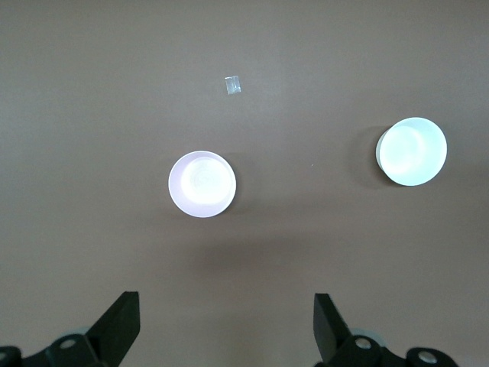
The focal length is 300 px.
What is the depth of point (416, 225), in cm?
58.4
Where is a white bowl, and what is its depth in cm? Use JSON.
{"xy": [201, 180], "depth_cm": 56.6}
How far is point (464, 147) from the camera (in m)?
0.56
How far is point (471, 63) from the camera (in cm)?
53.4
